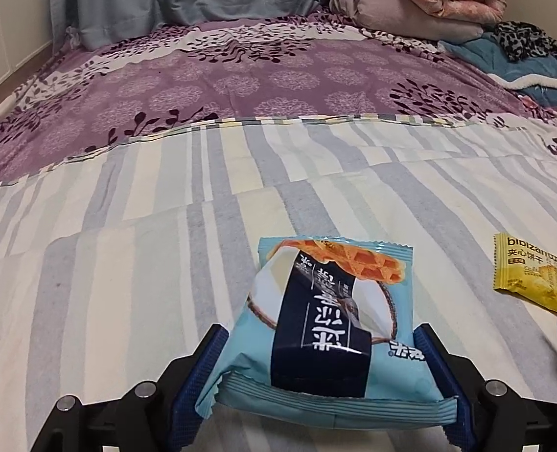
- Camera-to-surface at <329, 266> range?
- 4.5 inches
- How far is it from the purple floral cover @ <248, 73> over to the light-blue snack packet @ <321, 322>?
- 23.1 inches
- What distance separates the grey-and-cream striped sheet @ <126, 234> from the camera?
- 7.8 inches
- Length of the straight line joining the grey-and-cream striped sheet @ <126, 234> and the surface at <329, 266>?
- 6.1 inches
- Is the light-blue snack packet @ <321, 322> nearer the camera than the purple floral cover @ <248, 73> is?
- yes
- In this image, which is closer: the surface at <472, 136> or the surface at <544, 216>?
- the surface at <544, 216>
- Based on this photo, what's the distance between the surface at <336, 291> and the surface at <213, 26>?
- 42.7 inches
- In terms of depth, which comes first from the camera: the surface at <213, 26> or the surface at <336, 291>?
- the surface at <336, 291>
